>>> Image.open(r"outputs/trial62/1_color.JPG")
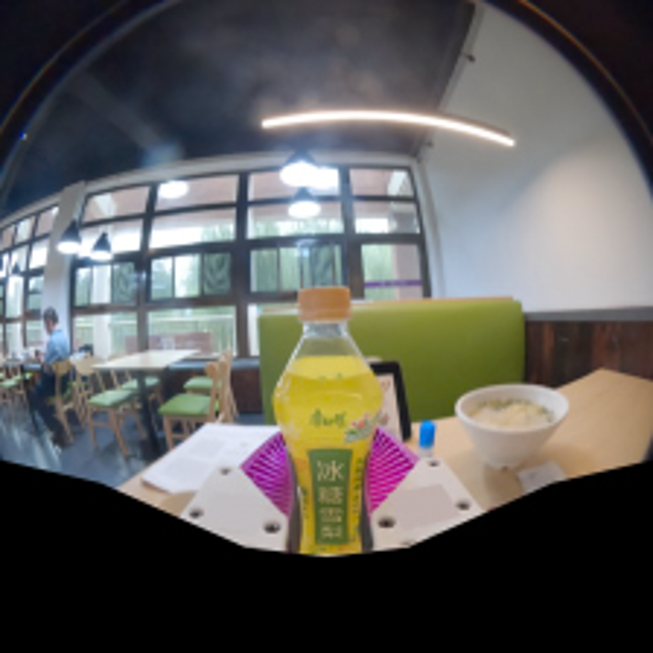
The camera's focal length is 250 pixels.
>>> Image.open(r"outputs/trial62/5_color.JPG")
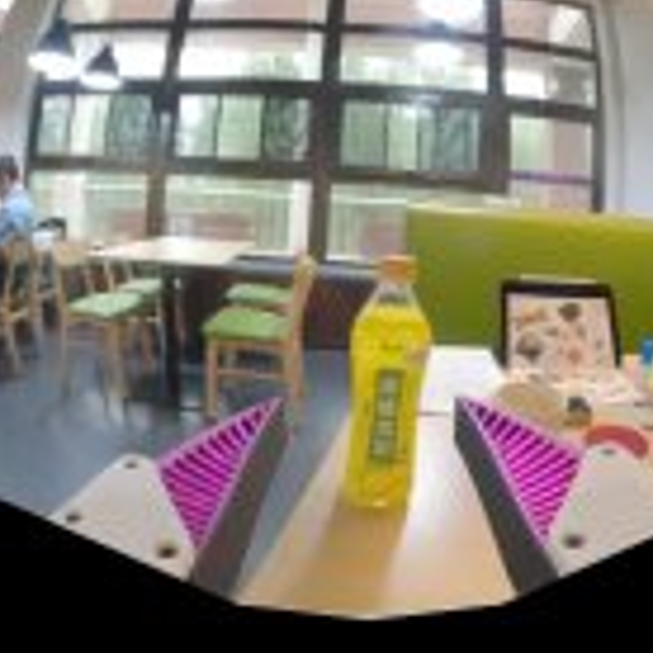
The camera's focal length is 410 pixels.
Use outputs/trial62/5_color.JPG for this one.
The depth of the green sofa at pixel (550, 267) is 1.19 meters.
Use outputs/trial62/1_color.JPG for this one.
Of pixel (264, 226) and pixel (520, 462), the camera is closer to pixel (520, 462).
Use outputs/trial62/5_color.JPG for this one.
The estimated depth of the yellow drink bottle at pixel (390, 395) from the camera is 0.31 meters.
